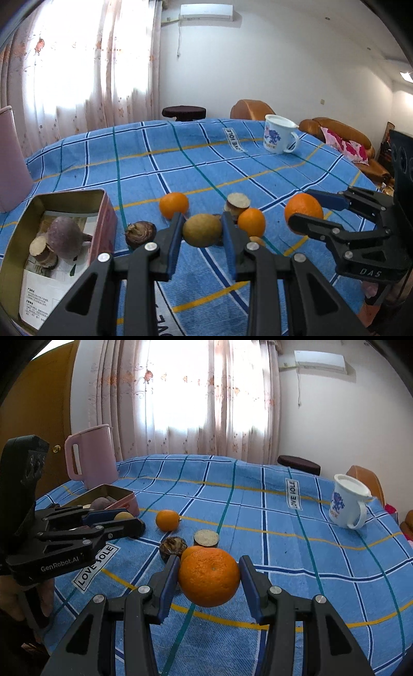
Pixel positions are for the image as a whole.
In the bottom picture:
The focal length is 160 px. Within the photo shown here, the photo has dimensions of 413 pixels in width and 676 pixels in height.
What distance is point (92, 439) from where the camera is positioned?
360mm

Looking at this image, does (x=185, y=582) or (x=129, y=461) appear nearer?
(x=185, y=582)

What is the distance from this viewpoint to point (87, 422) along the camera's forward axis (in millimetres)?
650

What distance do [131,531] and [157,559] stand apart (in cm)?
7.0

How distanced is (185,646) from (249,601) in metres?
0.084

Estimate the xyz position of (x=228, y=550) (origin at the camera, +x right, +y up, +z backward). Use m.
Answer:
(0.029, -0.045, -0.216)

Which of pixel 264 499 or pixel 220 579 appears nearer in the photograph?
pixel 220 579

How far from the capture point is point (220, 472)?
41.3 centimetres

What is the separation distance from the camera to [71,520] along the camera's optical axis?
129 millimetres

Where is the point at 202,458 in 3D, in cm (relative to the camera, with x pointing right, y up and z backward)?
(-1.9, 17.8, -44.9)

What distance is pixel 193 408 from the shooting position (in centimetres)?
113.7

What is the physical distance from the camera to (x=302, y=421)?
5.711 feet

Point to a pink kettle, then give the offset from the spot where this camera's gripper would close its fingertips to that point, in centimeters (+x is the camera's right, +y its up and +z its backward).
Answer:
(90,456), offset (-38.6, 23.8, -25.4)

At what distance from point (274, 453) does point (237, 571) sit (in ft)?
8.074

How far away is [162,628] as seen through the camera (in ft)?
0.398

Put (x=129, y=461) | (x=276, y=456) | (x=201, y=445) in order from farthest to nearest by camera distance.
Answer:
(x=276, y=456), (x=201, y=445), (x=129, y=461)

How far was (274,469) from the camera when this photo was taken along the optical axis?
384mm

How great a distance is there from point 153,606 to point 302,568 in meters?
0.192
